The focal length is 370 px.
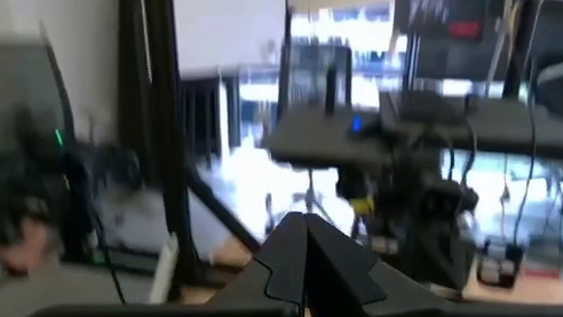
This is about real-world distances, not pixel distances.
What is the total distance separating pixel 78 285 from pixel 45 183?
198mm

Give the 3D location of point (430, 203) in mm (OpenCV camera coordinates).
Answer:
(165, 50, 414)

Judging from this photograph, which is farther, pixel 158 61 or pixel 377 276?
pixel 158 61

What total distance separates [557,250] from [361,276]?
2.80 metres

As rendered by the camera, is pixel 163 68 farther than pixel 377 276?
Yes

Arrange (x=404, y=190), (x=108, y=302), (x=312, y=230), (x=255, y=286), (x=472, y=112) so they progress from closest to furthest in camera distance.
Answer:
1. (x=255, y=286)
2. (x=312, y=230)
3. (x=404, y=190)
4. (x=108, y=302)
5. (x=472, y=112)

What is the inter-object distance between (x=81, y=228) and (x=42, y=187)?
0.415ft

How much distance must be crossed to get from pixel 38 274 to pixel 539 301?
0.90 metres

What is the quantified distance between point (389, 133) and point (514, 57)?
697 mm

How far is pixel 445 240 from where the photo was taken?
39.8 centimetres

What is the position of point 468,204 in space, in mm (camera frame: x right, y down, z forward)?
(207, 51, 414)

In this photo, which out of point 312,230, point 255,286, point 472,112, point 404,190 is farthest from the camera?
point 472,112

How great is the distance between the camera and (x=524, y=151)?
2.891 feet

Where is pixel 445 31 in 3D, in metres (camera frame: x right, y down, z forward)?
(0.475, -0.368, 1.090)

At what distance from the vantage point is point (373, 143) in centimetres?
102.9

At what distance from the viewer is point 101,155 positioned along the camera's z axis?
799 millimetres

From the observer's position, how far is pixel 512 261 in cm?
40.0

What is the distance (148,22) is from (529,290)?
0.79m

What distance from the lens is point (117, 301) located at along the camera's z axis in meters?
0.63

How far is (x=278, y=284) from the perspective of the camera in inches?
2.49

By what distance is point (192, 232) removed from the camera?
0.70 meters

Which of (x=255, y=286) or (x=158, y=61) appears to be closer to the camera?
(x=255, y=286)

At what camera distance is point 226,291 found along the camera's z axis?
0.200 feet
